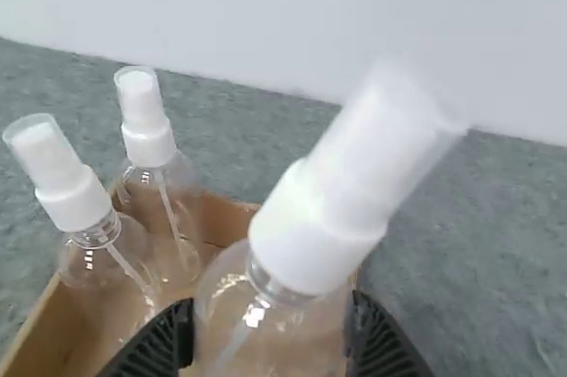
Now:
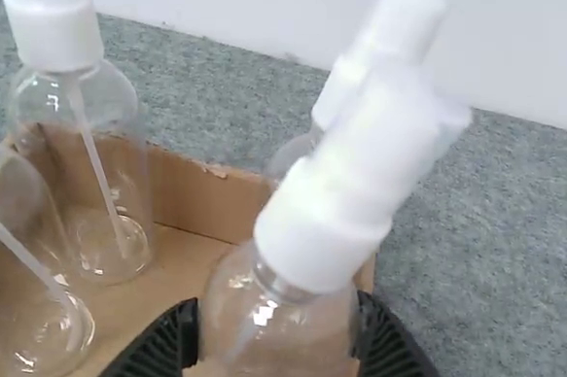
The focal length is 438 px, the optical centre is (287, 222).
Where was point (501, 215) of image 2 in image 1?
[470, 221]
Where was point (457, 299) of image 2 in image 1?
[431, 290]
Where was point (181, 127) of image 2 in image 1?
[214, 162]
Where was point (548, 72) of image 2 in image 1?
[512, 97]
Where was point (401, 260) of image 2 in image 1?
[388, 262]
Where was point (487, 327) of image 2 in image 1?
[453, 311]
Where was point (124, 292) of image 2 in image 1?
[184, 296]
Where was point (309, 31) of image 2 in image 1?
[312, 73]
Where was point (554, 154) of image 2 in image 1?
[520, 165]
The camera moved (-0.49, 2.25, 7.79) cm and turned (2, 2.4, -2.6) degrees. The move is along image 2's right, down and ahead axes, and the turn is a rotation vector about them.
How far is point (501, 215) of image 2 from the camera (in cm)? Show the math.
In image 1: (470, 221)
Lens distortion: small
Corrected for the turn = (470, 221) rotated by (-2, -2.4, 2.6) degrees = (448, 244)
Shift in x = 448 - 501 = -53 px
Pixels from centre = 448 - 287 = 161 px
Depth = (focal length * move right - pixels from centre * move ahead) / shift = (438 * (-0.49) - 161 * 7.79) / (-53) = (-214.62 - 1254.19) / (-53) = -1468.81 / (-53) = 27.7 cm
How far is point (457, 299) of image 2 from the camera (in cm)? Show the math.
In image 1: (431, 290)
Lens distortion: small
Corrected for the turn = (431, 290) rotated by (-2, -2.4, 2.6) degrees = (408, 311)
Shift in x = 408 - 457 = -49 px
Pixels from centre = 408 - 287 = 121 px
Depth = (focal length * move right - pixels from centre * move ahead) / shift = (438 * (-0.49) - 121 * 7.79) / (-49) = (-214.62 - 942.59) / (-49) = -1157.21 / (-49) = 23.6 cm
